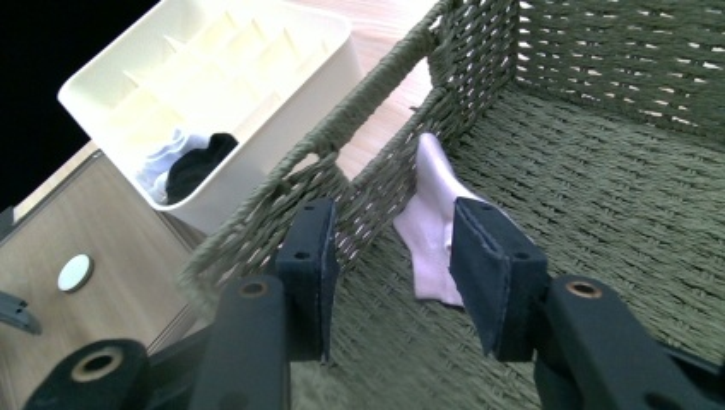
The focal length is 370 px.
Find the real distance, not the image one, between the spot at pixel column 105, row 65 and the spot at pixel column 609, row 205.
About 0.497 metres.
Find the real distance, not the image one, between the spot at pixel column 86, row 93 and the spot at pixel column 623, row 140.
About 0.505 metres.
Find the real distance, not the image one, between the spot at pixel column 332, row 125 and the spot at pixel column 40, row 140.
About 1.069 metres.
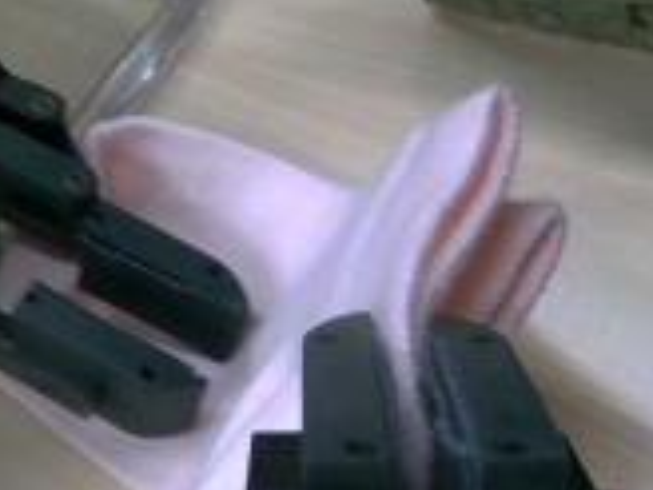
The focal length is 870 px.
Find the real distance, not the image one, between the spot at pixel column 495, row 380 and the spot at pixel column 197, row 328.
About 0.111 metres.
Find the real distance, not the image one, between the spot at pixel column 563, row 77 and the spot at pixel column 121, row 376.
About 0.112 metres.
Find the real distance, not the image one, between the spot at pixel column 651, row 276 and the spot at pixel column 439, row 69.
About 0.079 metres.
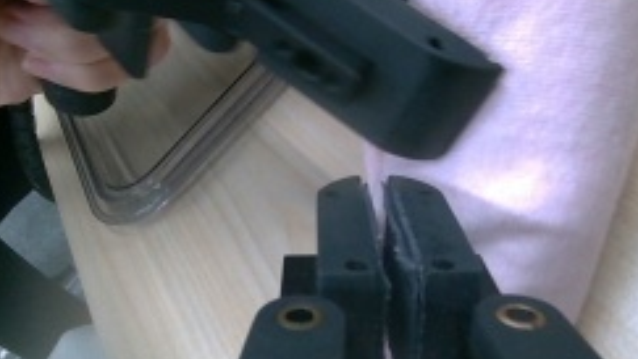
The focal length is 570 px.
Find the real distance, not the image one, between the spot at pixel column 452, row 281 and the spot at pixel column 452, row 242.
About 0.008 metres.
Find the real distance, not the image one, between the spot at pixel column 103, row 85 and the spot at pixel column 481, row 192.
About 0.121 metres.
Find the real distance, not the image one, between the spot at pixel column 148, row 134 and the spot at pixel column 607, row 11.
About 0.170 metres.
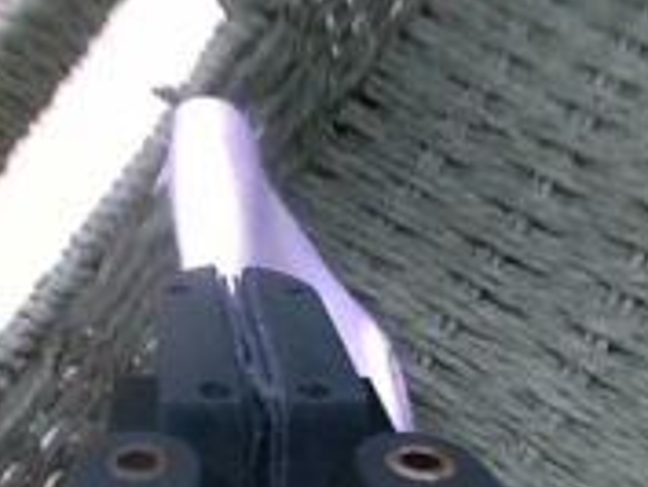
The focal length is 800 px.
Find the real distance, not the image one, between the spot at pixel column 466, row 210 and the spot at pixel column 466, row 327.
About 0.029 metres.
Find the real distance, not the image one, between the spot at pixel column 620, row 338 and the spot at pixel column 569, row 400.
About 0.017 metres.
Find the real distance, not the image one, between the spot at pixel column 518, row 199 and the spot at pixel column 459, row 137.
About 0.021 metres.
